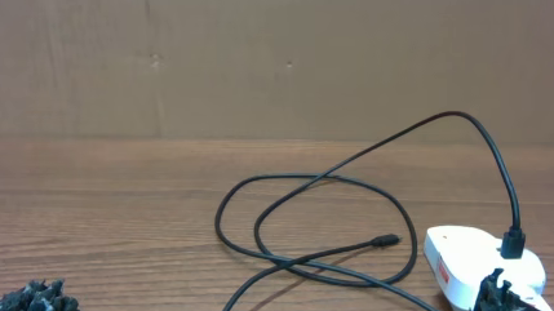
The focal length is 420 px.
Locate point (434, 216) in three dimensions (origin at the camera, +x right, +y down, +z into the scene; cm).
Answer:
(17.1, 6.6, 45.7)

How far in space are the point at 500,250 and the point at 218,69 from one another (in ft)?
1.40

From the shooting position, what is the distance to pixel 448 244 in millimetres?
368

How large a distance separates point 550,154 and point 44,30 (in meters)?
0.75

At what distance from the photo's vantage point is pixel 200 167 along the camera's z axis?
0.55 metres

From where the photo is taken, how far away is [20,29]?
0.58 meters

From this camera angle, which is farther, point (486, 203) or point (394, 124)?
point (394, 124)

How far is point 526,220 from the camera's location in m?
0.45

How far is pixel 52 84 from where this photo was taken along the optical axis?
611 mm

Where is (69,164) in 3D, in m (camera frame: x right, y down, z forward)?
(-0.279, 0.012, 0.556)

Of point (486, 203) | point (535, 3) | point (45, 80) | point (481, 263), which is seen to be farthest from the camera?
point (45, 80)

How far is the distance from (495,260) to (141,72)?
0.50m

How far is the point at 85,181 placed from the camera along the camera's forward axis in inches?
20.36

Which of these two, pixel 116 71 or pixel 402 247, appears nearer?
pixel 402 247

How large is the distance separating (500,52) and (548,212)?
0.24 metres

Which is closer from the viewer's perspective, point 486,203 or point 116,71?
point 486,203

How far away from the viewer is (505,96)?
0.61m

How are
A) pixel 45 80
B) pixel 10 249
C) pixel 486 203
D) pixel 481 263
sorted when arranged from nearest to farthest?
pixel 481 263 → pixel 10 249 → pixel 486 203 → pixel 45 80

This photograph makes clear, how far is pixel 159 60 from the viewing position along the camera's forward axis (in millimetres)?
594

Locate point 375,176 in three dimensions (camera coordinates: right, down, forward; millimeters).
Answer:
(125, 26, 538)

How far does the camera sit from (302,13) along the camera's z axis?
56.5cm

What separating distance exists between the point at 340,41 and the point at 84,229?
39.9 cm

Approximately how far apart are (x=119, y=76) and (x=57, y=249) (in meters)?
0.29
